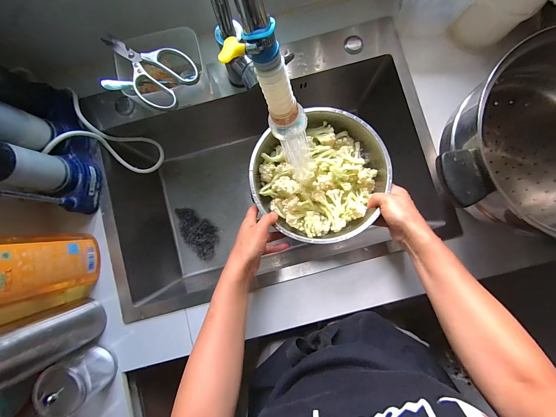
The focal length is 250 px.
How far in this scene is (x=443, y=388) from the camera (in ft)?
0.770

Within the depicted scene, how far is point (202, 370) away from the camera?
1.007ft

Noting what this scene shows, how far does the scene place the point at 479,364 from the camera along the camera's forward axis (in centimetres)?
29.2

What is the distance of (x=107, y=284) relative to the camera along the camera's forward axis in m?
0.489

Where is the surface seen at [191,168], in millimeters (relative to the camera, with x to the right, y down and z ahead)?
(-247, -113, 724)

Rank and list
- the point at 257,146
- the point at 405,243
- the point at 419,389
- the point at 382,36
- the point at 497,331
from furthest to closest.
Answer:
the point at 382,36 → the point at 257,146 → the point at 405,243 → the point at 497,331 → the point at 419,389

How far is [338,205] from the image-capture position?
458 mm

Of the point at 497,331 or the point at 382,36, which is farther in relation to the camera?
the point at 382,36

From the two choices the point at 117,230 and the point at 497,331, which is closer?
the point at 497,331

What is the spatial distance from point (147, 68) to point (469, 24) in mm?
588

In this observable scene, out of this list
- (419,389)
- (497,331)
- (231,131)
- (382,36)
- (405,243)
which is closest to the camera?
(419,389)

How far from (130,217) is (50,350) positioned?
0.256m

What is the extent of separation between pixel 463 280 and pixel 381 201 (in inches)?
5.74

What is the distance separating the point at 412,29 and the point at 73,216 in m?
0.769

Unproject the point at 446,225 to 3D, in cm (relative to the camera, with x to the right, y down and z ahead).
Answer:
(31.9, 3.1, 48.2)

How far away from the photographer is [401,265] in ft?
1.546

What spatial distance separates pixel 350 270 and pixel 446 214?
0.211m

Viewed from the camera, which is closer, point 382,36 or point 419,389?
point 419,389

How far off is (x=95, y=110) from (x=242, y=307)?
480mm

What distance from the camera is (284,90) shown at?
0.814 ft

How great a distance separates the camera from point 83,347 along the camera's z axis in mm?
438

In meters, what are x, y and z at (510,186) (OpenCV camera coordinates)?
(0.366, -0.035, 0.399)

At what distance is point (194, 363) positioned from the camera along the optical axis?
31.4 cm
